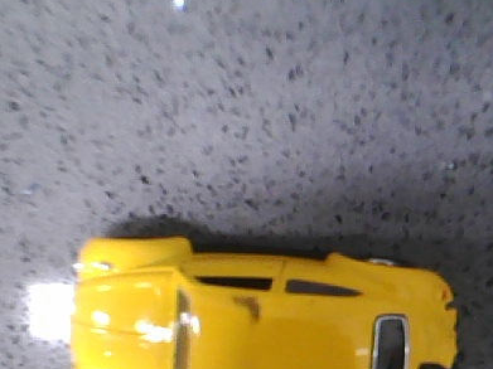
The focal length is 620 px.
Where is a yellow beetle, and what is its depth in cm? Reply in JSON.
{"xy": [275, 345], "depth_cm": 14.6}
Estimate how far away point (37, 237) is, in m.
0.19
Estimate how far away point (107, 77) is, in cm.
18.1
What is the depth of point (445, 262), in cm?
17.6
